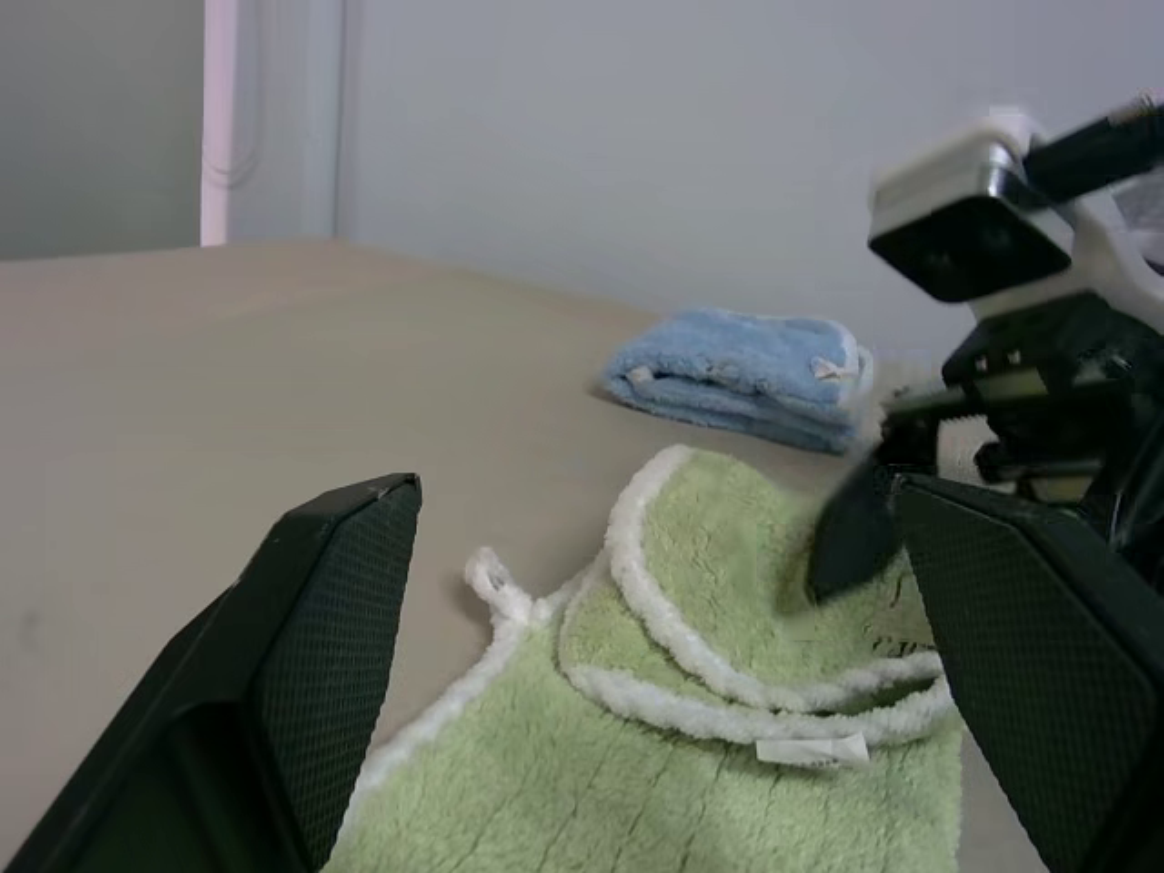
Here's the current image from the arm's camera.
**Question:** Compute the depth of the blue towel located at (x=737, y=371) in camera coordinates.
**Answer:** ~37.3 cm

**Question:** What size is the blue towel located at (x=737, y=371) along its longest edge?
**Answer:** ~12.6 cm

